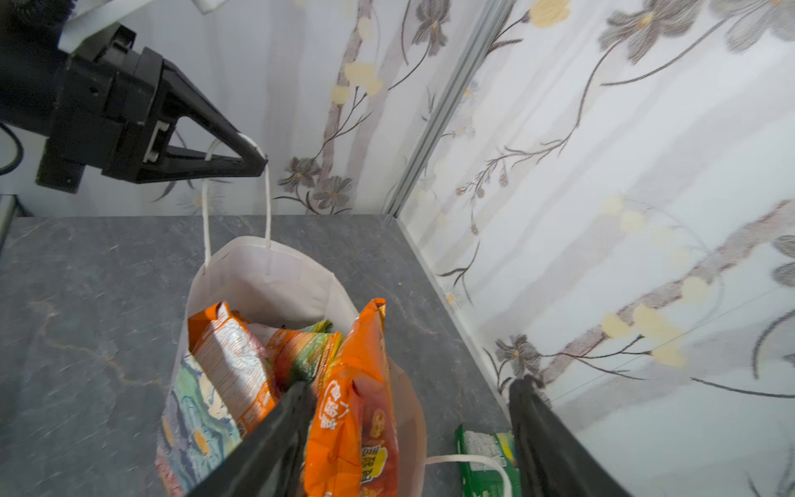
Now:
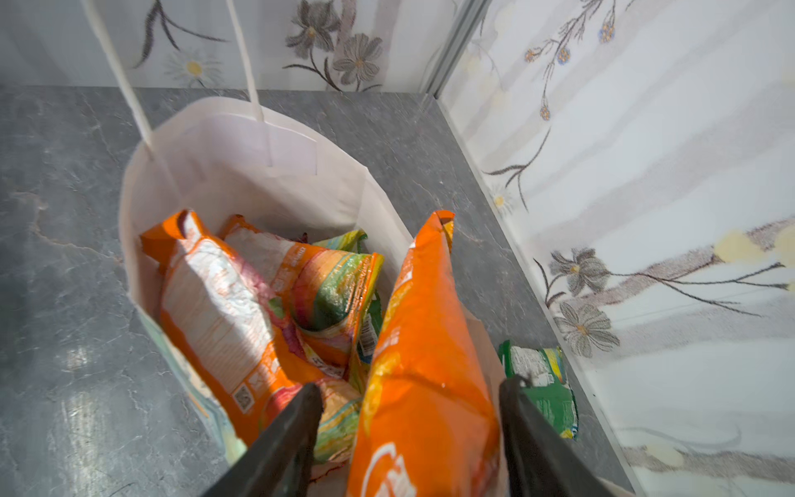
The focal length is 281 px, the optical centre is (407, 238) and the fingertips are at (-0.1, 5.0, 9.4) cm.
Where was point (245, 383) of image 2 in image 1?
[242, 419]
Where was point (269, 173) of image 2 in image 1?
[266, 279]
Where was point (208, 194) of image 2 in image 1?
[222, 295]
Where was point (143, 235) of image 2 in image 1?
[190, 318]
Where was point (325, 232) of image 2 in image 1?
[299, 323]
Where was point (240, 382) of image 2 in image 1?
[238, 418]
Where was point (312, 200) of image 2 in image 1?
[293, 298]
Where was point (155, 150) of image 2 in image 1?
[207, 268]
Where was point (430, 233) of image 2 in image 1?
[368, 310]
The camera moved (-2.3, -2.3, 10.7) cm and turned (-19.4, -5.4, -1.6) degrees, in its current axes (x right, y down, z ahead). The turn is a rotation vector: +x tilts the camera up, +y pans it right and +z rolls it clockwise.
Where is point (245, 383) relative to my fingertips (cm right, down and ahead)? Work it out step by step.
Match in image 1: (242, 419)
Lens distortion: small, but non-square pixels can throw off triangulation
Depth by eye ≈ 13.8 cm
Right of the camera ≈ -8.0 cm
Down from the camera ≈ 6.7 cm
From the fingertips = (right, down, depth) − fingertips = (-8.0, 6.7, 13.8) − (-0.1, 5.0, 9.4) = (-7.9, 1.7, 4.4) cm
Between the fingers? no
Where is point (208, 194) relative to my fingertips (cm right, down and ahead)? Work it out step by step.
Match in image 1: (222, 295)
Lens distortion: small
Corrected for the turn = (222, 295) rotated by (19.4, 5.4, 1.6) degrees = (259, 194)
Disparity in x = 259 − 208 = 51 px
Pixels from centre = 259 − 407 = -148 px
Depth = (focal length × move right − pixels from centre × move ahead) / disparity = (281 × (-2.3) − (-148) × 10.7) / 51 = (-646.3 − (-1583.6)) / 51 = 937.3 / 51 = 18.4 cm
Right of the camera ≈ -13.2 cm
Down from the camera ≈ -2.7 cm
From the fingertips = (right, down, depth) − fingertips = (-13.2, -2.7, 18.4) − (-0.1, 5.0, 9.4) = (-13.1, -7.7, 9.0) cm
Between the fingers? no
